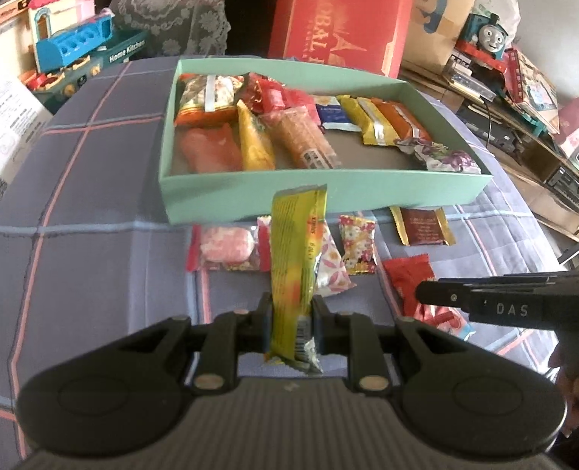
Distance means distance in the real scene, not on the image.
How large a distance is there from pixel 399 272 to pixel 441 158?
0.499 feet

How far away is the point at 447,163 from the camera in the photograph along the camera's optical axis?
11.07 inches

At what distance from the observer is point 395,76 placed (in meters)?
0.63

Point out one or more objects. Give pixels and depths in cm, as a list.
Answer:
- red box (340,28): 54.0 cm
- pink candy (225,245): 21.9 cm
- long yellow-green snack bar (295,255): 14.8 cm
- blue plaid cloth (79,217): 20.8 cm
- toy train (488,32): 52.0 cm
- mint green box (363,190): 25.1 cm

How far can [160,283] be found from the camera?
195 mm

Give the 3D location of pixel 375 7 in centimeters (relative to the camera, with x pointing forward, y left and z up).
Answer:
(50.3, -21.1, 56.2)

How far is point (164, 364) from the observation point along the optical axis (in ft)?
0.21

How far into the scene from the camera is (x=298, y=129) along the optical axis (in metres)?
0.28

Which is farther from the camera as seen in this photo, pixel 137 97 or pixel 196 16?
pixel 196 16

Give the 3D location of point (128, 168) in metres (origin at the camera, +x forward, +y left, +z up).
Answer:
(0.252, 0.167, 0.069)

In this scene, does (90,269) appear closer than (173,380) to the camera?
No

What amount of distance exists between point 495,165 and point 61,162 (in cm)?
71.6

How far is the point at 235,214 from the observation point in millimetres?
233

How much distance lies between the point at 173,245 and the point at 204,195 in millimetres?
50

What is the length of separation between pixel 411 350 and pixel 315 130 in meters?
0.25

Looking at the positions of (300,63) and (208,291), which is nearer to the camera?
(208,291)

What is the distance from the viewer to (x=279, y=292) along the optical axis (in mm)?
143

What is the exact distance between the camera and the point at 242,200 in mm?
221
